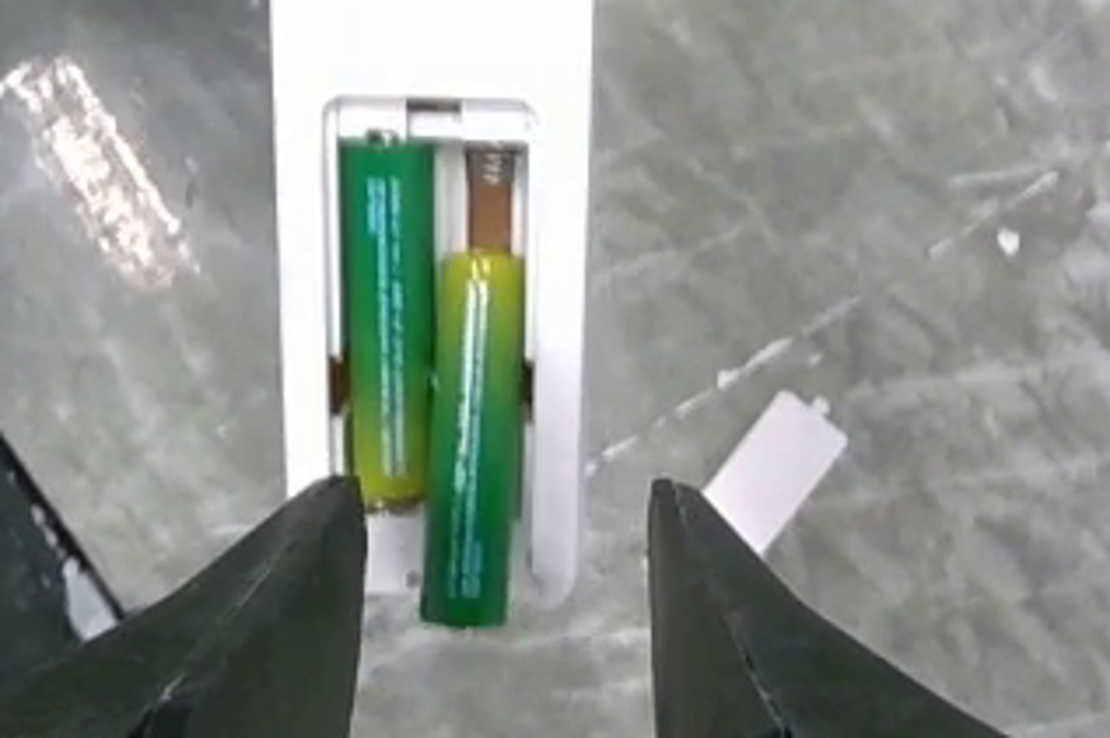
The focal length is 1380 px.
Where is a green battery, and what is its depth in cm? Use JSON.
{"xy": [386, 173], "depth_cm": 15.1}
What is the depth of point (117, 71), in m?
0.352
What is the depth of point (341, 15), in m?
0.146
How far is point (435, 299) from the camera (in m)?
0.156
